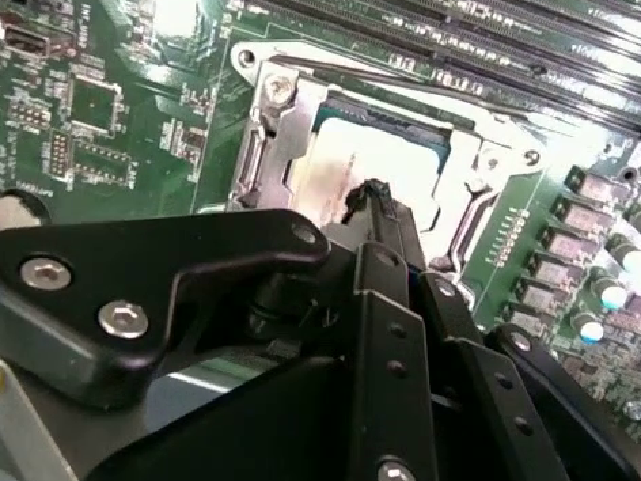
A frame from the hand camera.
The camera sees point 12,393 at a depth of 0.074 m.
The camera sees point 60,303 at a depth of 0.073 m.
The camera sees point 135,25 at a depth of 0.169 m.
The camera sees point 207,261 at a depth of 0.095 m.
The camera sees point 573,413 at a depth of 0.101 m.
The camera sees point 575,0 at a depth of 0.150 m.
